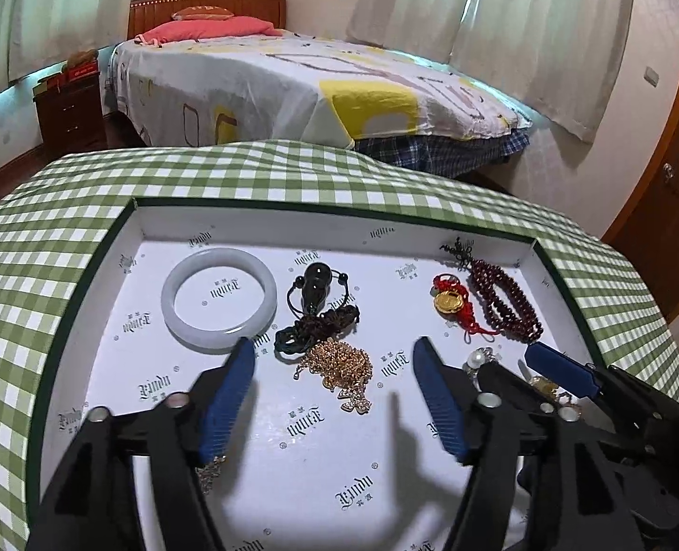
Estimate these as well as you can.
Prompt: Quick one: depth of the green checked cloth near (250, 172)?
Response: About 25.3 centimetres.

Prompt: Compare the depth of the spot at (296, 242) and the bed near (288, 83); which is closer to the camera?
Response: The spot at (296, 242).

Prompt: Please determine whether the spot at (416, 39) is closer to the camera than the spot at (451, 477). Reply YES or NO.
Response: NO.

